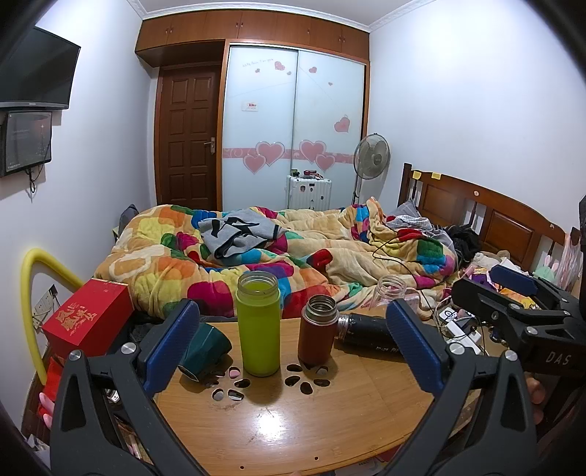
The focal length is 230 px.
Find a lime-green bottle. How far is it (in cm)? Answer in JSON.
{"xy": [258, 324], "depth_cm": 28.3}
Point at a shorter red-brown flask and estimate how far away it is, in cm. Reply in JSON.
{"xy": [318, 330], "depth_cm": 31.8}
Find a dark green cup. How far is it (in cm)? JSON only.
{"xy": [205, 348], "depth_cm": 30.3}
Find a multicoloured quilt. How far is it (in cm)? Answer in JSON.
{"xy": [256, 256], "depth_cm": 80.9}
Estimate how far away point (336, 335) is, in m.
0.392
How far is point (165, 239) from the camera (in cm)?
91.1
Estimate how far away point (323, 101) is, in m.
2.018
